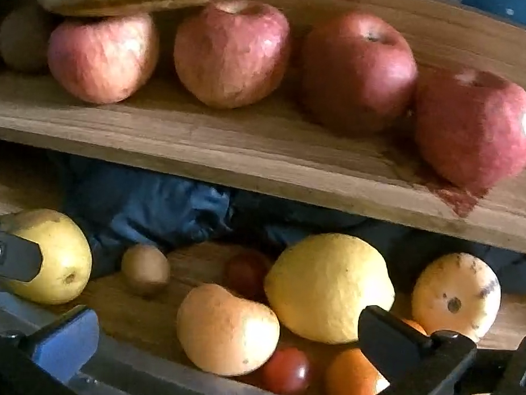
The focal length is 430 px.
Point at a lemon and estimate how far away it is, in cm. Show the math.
Location: (323, 282)
Edge pixels: (286, 327), (372, 247)
Apparent span = √((372 − 286)² + (327 − 247)²) = 117 px
Physical span ≈ 5.5 cm
Distance from the camera = focal length × physical span ÷ apparent span = 430 × 5.5 ÷ 117 = 20.2 cm
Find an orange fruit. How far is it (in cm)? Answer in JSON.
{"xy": [351, 379], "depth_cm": 17.7}
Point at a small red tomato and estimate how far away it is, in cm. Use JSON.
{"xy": [288, 371], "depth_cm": 18.4}
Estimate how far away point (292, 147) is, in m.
0.22
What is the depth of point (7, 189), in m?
0.29
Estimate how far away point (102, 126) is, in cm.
23.0
